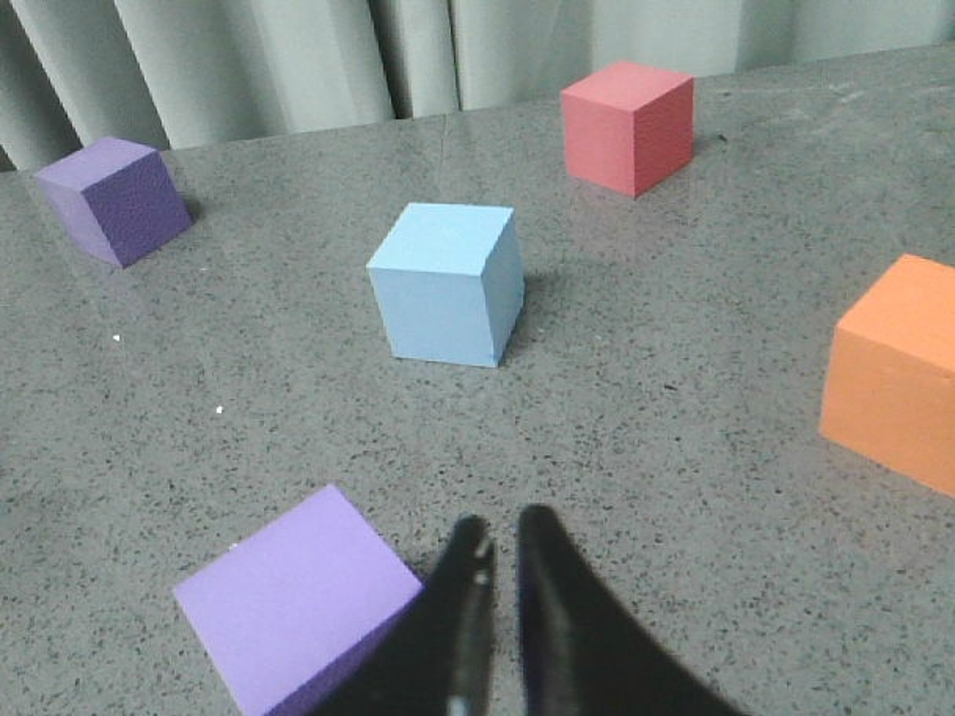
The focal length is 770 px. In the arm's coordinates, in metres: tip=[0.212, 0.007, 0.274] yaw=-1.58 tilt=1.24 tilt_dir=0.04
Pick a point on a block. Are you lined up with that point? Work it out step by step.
Block: pixel (916, 372)
Going straight down, the gripper lands: below the image
Offset right in the image: about 0.135 m
Offset up in the image: about 0.147 m
Image right, in the arm's axes = (cos(yaw), sin(yaw)) = (cos(-1.58), sin(-1.58)) = (-0.009, -1.000)
Image up, in the arm's axes = (-sin(yaw), cos(yaw)) = (1.000, -0.009)
Move = offset right * image right + offset up * image up = 0.135 * (-0.009, -1.000) + 0.147 * (1.000, -0.009) = (0.146, -0.136) m
Goal = tip + move = (0.212, 0.007) + (0.146, -0.136) = (0.358, -0.129) m
Length of the move = sqrt(0.146^2 + (-0.136)^2) = 0.200 m
Lined up (within 0.02 m)? 0.200 >= 0.02, so no
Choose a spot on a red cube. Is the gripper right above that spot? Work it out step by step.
Red cube: pixel (630, 113)
Going straight down, the gripper lands: below the image
Offset right in the image: about 0.064 m
Offset up in the image: about 0.391 m
Image right, in the arm's axes = (cos(yaw), sin(yaw)) = (cos(-1.58), sin(-1.58)) = (-0.009, -1.000)
Image up, in the arm's axes = (-sin(yaw), cos(yaw)) = (1.000, -0.009)
Move = offset right * image right + offset up * image up = 0.064 * (-0.009, -1.000) + 0.391 * (1.000, -0.009) = (0.390, -0.068) m
Goal = tip + move = (0.212, 0.007) + (0.390, -0.068) = (0.602, -0.061) m
Length of the move = sqrt(0.390^2 + (-0.068)^2) = 0.396 m
Lined up (within 0.02 m)? 0.396 >= 0.02, so no
